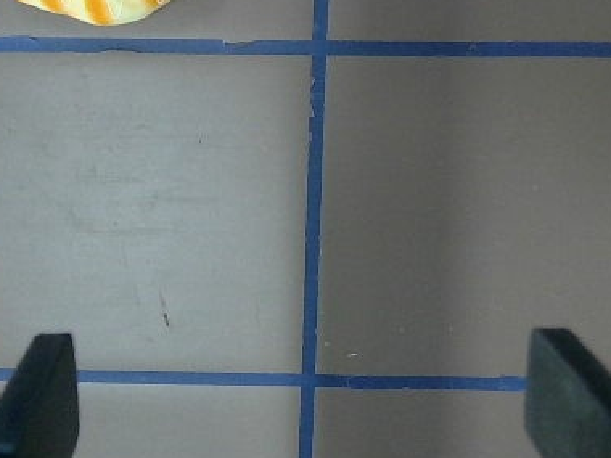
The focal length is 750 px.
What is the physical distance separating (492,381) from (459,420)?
38mm

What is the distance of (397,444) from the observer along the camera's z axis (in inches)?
22.69

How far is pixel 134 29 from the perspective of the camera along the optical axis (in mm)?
480

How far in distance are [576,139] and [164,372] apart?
0.33 meters

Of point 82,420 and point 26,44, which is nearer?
point 26,44

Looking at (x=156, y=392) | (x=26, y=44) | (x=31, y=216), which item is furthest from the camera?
(x=156, y=392)

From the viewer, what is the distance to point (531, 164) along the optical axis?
52.0cm

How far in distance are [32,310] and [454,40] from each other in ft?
1.14

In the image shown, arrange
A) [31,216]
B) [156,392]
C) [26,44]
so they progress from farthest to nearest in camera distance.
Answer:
[156,392], [31,216], [26,44]

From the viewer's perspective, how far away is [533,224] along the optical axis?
53.2 centimetres

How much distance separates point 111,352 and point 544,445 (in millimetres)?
444

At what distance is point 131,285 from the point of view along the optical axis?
1.746 feet

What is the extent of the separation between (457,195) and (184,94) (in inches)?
7.81

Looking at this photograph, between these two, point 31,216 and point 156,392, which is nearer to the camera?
point 31,216

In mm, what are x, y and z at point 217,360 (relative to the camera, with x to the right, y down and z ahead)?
(-64, 95, 551)

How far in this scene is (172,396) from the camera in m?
0.56

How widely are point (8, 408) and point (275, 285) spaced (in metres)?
0.42

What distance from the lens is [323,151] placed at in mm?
511

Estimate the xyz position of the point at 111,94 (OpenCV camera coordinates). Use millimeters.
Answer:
(-130, -90, 492)

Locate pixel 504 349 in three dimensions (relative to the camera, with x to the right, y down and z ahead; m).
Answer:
(0.141, 0.085, 0.558)

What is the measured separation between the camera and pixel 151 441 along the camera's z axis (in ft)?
1.86

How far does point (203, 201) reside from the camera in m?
0.52
